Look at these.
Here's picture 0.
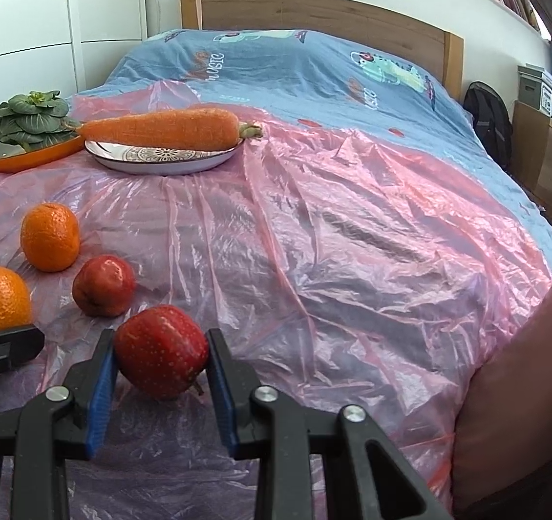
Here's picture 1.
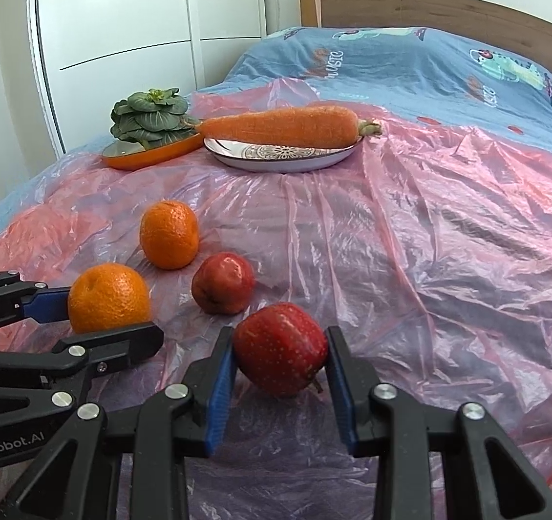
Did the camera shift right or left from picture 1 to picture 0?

right

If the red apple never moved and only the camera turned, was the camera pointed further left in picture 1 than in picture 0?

yes

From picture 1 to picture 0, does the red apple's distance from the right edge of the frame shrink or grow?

grow

